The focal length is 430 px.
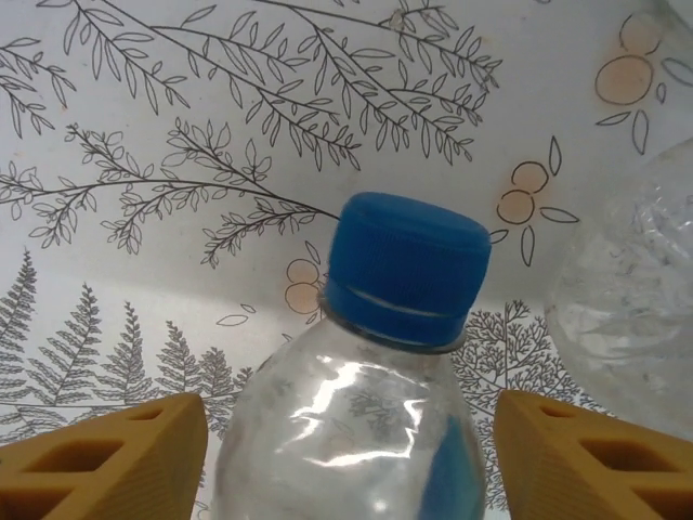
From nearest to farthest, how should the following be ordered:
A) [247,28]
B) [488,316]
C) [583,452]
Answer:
[583,452] → [247,28] → [488,316]

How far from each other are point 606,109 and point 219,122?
3.68 inches

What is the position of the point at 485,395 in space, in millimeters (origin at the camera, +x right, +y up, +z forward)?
(41, -41, 127)

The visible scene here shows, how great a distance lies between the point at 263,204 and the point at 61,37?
0.200ft

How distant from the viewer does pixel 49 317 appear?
0.125m

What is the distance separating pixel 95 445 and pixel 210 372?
0.057 metres

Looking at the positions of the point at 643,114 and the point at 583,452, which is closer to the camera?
the point at 583,452

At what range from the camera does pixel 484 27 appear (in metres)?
0.096

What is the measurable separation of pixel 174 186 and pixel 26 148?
0.039m

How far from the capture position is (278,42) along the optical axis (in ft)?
0.324

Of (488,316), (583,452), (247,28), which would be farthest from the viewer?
(488,316)

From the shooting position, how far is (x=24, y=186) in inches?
4.42

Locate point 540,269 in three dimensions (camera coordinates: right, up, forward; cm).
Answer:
(5.2, -0.3, 11.4)

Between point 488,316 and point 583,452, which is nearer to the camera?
point 583,452

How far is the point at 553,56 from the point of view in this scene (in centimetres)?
9.7

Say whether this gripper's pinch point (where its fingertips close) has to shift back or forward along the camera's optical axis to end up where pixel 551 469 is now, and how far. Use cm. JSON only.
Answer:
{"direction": "back", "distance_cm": 2.4}

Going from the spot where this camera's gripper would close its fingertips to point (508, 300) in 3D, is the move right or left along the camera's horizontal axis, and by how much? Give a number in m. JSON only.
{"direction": "right", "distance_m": 0.044}

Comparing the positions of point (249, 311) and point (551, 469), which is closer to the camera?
point (551, 469)

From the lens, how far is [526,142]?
0.340 feet

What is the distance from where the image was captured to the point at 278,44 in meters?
0.099

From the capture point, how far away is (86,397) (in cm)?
13.3

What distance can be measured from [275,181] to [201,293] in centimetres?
3.9

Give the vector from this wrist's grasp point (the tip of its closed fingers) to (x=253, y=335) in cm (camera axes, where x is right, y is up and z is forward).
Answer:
(-2.8, 1.2, 3.0)

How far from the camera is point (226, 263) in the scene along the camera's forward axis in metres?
0.117

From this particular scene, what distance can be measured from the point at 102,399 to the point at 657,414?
17.0cm

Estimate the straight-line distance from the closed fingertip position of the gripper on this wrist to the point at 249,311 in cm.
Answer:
4.4

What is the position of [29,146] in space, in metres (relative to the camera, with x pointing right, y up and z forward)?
(-0.082, 0.029, 0.109)
